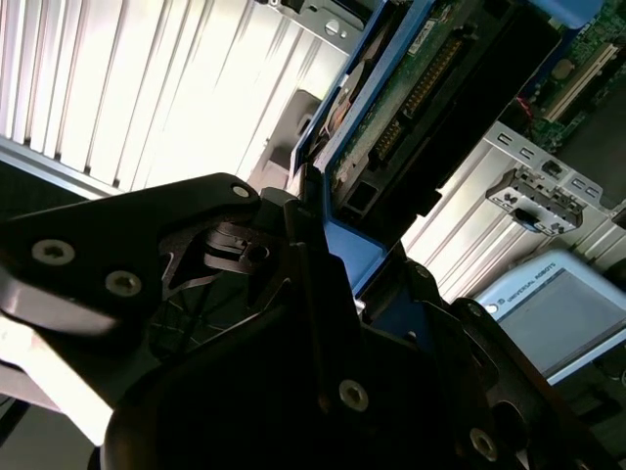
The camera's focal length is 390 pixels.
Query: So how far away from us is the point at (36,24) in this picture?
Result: 42.7 centimeters from the camera.
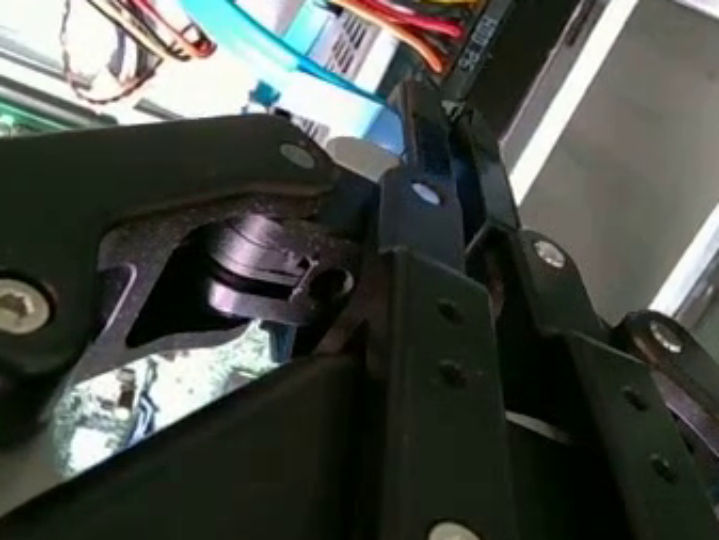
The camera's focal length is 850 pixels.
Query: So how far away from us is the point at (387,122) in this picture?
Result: 15.3 centimeters from the camera.
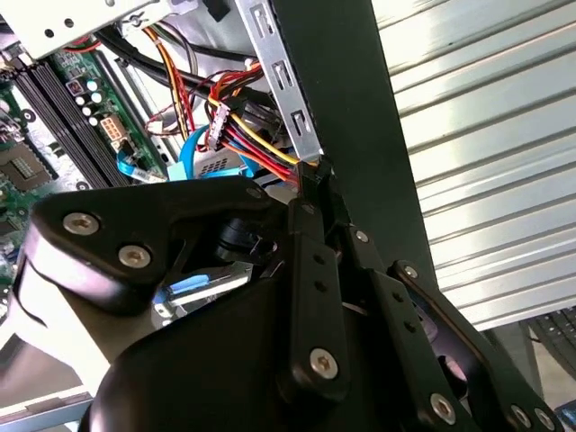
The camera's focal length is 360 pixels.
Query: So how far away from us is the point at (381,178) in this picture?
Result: 17.2 centimeters from the camera.
